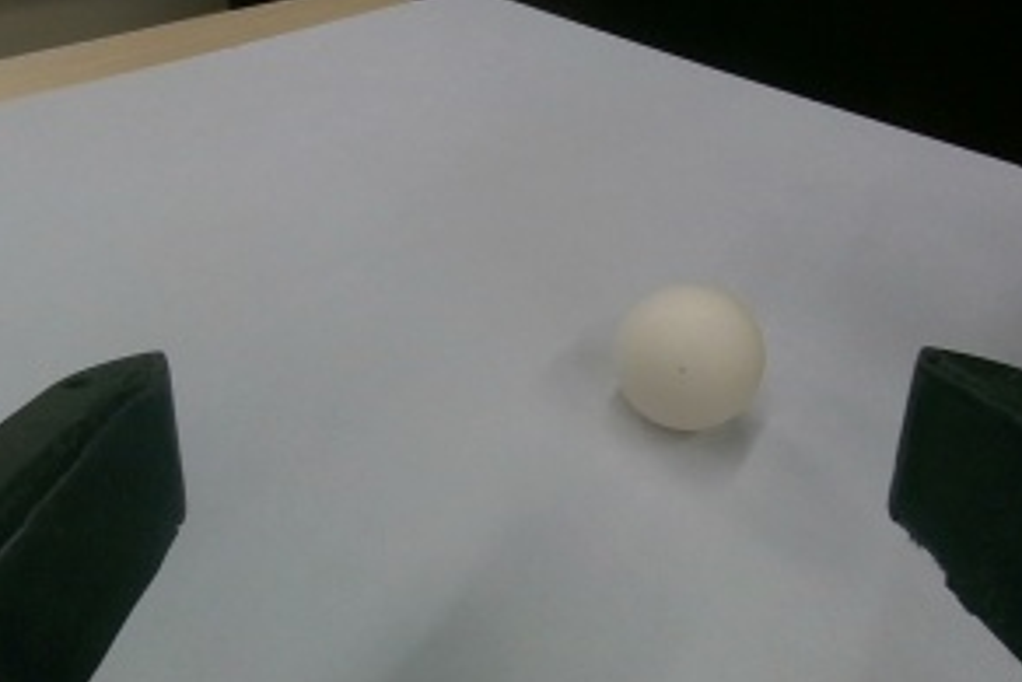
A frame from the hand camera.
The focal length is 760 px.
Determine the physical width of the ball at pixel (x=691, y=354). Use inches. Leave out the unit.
1.5
